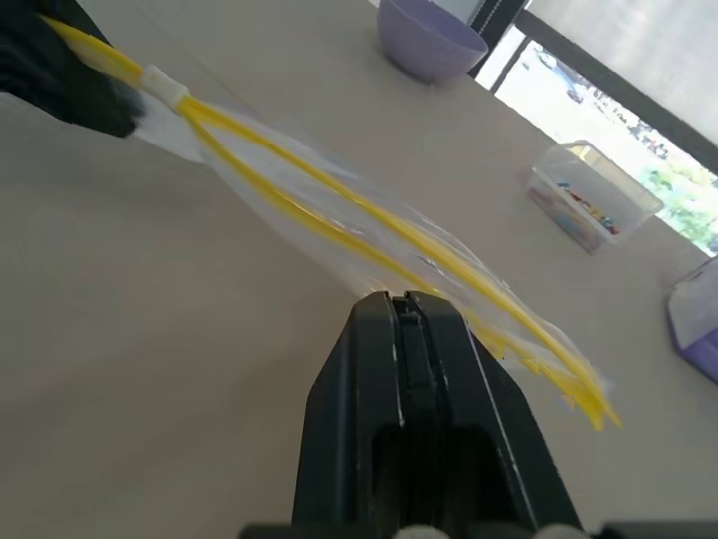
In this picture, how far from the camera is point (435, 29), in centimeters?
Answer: 53.0 centimeters.
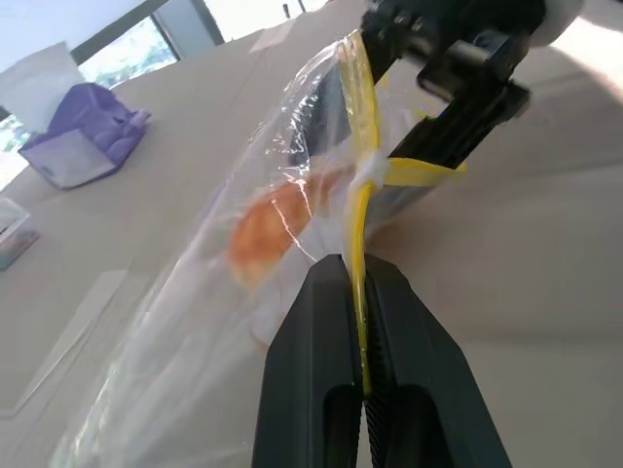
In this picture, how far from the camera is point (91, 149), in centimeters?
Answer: 41.2 centimeters.
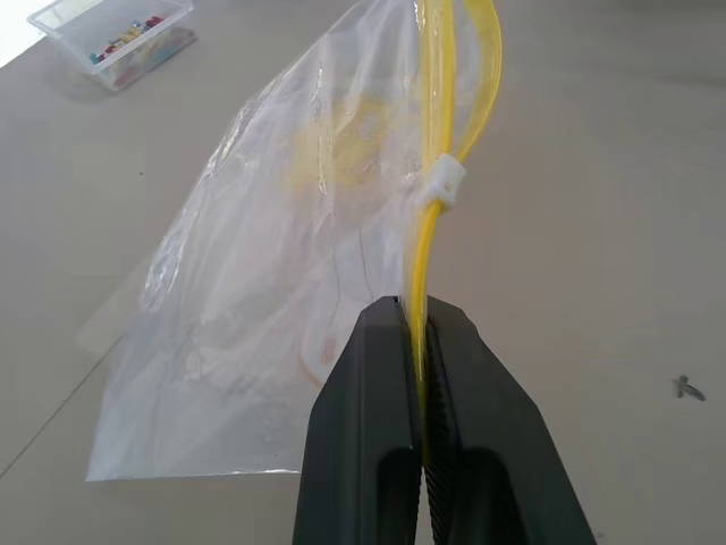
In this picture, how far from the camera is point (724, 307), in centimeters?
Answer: 14.4 centimeters.
